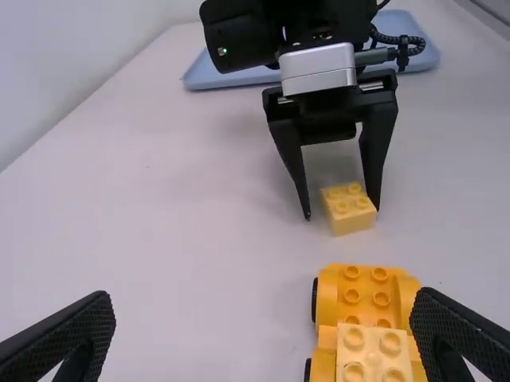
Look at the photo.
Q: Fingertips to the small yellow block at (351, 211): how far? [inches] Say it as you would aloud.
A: six inches
